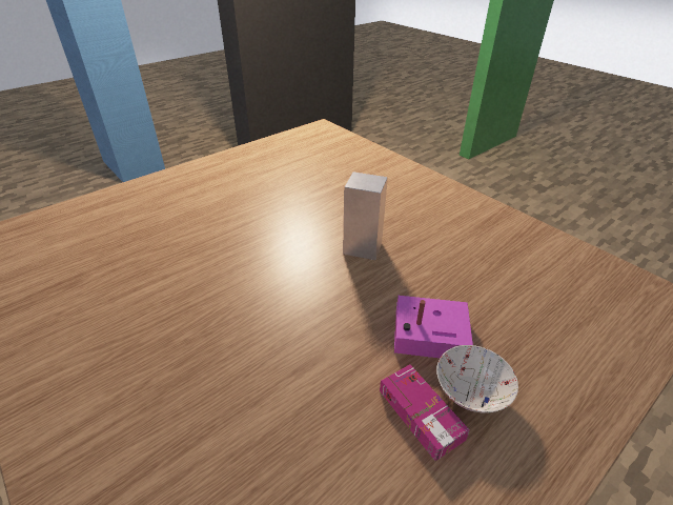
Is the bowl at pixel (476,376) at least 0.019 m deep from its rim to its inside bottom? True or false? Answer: true
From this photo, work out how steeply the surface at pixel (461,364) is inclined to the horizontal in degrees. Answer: approx. 50°
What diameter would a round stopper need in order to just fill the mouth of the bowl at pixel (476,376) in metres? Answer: approx. 0.107 m
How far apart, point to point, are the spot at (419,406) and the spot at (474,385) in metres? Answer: approx. 0.105 m
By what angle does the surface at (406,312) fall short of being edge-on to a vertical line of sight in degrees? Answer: approx. 90°
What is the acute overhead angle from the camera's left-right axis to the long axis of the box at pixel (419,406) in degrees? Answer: approx. 58°
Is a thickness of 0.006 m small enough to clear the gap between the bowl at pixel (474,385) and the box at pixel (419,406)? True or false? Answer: true
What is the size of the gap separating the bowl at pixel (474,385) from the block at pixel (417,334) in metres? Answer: approx. 0.007 m
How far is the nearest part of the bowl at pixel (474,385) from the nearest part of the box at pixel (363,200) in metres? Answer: approx. 0.268 m
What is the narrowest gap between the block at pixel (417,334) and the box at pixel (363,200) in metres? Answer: approx. 0.137 m
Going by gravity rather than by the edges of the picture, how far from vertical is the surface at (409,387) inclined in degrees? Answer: approx. 90°
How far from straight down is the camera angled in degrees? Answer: approx. 51°
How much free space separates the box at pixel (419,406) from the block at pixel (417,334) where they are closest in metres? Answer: approx. 0.039 m
